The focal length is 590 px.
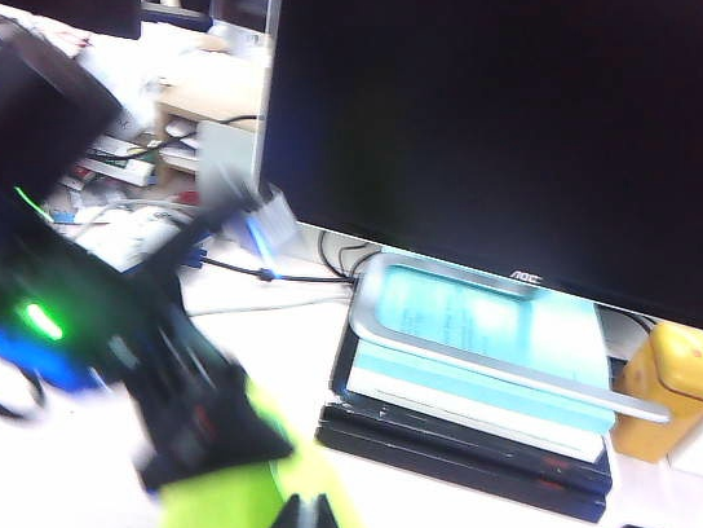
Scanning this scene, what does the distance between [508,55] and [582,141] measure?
0.091 meters

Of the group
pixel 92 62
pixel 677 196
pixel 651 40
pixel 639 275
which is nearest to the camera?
pixel 651 40

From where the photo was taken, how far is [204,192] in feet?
2.483

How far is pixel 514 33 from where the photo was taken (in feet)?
1.370

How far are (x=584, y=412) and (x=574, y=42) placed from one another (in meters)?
0.336

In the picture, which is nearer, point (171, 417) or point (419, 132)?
point (171, 417)

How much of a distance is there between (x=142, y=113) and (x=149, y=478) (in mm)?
712

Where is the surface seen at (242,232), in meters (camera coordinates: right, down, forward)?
(-0.049, -0.014, 0.262)

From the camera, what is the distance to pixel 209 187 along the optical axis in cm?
75.2

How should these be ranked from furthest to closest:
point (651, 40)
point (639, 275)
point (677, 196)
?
point (639, 275) → point (677, 196) → point (651, 40)

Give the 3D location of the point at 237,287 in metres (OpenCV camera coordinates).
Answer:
(-0.141, 0.030, 0.727)

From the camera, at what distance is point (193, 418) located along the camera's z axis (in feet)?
0.729

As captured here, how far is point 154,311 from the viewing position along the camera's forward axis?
0.853ft

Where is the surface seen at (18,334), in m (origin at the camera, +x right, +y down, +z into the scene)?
(-0.131, 0.028, 0.234)

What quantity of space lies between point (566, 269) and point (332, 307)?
0.304m

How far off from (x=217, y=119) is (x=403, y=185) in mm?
354

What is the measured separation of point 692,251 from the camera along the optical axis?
0.496m

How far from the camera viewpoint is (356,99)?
1.539ft

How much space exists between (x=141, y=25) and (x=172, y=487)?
2.213 ft

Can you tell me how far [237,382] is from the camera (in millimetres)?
240

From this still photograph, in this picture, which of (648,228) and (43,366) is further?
(648,228)

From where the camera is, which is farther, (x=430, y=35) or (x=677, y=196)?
(x=677, y=196)

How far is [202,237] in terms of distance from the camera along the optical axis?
0.278 m
